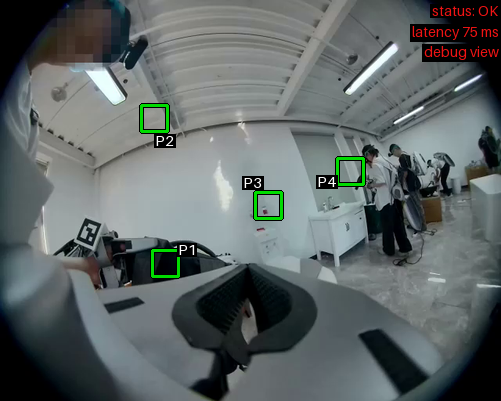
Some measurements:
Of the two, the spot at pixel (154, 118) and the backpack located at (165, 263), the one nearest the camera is the backpack located at (165, 263).
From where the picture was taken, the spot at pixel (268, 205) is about 1.82 metres away.
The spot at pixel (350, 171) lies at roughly 2.44 metres from the camera.
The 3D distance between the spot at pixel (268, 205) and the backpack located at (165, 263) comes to 1.66 metres.
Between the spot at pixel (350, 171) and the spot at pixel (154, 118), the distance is 4.25 metres.
